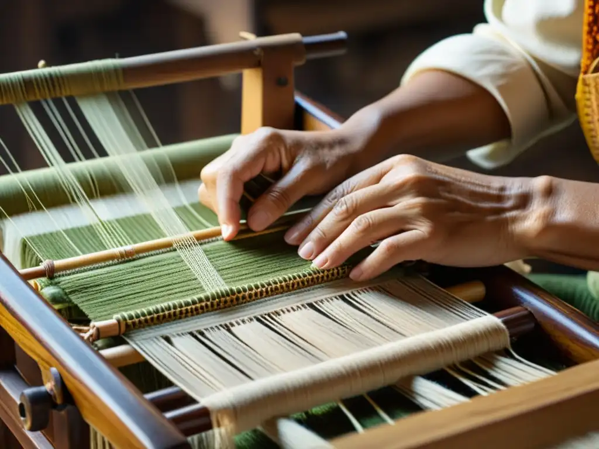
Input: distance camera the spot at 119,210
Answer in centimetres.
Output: around 125.7 centimetres
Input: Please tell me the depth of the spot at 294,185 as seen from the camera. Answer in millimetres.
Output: around 1190 millimetres
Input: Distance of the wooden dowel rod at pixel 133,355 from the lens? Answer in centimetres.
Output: around 100.7 centimetres
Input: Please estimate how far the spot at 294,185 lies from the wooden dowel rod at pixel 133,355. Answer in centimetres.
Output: around 26.1 centimetres
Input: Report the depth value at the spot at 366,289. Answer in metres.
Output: around 1.111 metres
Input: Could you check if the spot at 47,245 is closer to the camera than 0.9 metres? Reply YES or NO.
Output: NO
